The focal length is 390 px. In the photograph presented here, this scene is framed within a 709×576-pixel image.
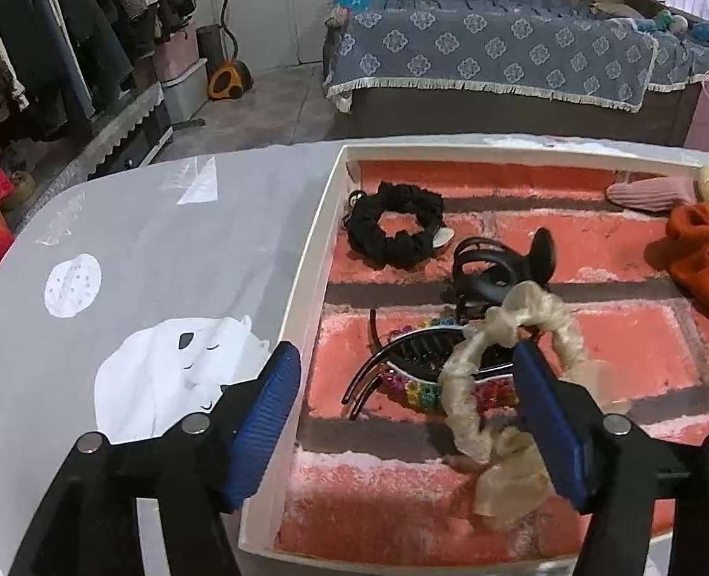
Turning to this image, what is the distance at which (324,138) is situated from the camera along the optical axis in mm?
1961

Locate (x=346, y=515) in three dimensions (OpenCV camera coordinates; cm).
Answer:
(-0.5, 8.8, 13.3)

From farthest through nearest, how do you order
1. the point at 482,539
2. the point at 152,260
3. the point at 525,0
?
the point at 525,0
the point at 152,260
the point at 482,539

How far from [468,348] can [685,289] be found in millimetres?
166

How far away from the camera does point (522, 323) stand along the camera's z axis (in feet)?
0.441

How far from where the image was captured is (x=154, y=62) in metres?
2.006

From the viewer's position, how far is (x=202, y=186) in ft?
0.978

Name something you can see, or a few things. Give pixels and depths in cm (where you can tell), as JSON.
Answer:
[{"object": "ruched cream scrunchie", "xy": [506, 353]}, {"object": "white tray", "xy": [304, 303], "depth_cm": 18.0}]

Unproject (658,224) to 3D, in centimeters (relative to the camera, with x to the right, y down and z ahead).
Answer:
(21.8, -4.1, 21.7)

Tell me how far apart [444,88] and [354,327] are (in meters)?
1.334

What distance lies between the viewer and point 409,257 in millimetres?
214

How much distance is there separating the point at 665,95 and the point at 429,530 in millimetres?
1943

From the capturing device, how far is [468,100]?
129.3 centimetres

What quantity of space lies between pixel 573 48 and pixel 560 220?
4.530ft

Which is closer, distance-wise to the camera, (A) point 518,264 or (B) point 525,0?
(A) point 518,264

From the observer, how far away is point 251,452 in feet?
0.275

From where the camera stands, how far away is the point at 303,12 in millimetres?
2629

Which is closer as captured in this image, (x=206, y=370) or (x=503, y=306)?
(x=503, y=306)
